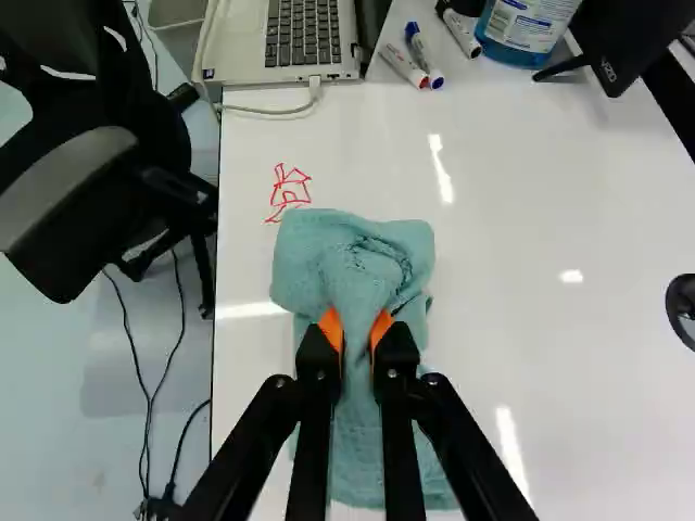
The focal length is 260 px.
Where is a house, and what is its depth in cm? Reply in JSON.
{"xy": [290, 194], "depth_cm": 29.2}
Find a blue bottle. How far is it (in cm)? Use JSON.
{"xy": [528, 27], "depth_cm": 31.4}
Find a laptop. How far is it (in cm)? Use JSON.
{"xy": [310, 38], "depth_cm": 35.2}
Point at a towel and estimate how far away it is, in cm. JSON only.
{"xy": [354, 261], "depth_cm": 16.3}
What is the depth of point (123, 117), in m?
0.427
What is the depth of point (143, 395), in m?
0.942
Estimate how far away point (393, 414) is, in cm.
10.6
